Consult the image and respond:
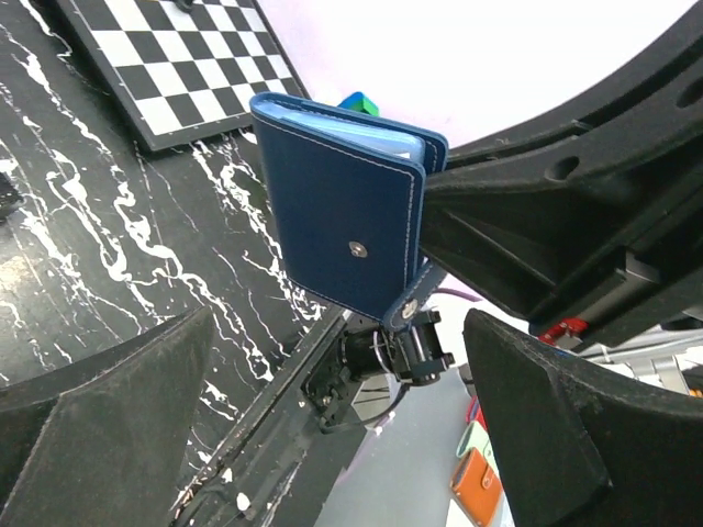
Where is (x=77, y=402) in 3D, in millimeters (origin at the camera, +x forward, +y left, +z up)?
(73, 46, -23)

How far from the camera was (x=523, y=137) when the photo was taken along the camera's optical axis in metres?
0.145

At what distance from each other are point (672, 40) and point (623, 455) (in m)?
0.115

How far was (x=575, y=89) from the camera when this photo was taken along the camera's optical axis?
1.826 ft

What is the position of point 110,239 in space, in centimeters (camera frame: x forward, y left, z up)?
(37.1, 20.2, 2.4)

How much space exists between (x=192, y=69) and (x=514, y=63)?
412 millimetres

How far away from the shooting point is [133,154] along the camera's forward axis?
0.414 meters

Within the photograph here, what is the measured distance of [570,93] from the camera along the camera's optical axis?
56.2 centimetres

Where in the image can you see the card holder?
(341,220)

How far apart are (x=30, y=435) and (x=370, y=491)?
53.2 cm

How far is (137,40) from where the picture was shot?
1.421ft

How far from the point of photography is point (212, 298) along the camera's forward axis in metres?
0.434

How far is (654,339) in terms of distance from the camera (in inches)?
25.39

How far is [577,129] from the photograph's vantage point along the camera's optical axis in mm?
133

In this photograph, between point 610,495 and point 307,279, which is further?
point 307,279

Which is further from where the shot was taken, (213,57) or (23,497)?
(213,57)

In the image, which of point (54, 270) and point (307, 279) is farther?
point (54, 270)

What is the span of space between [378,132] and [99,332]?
29.7cm
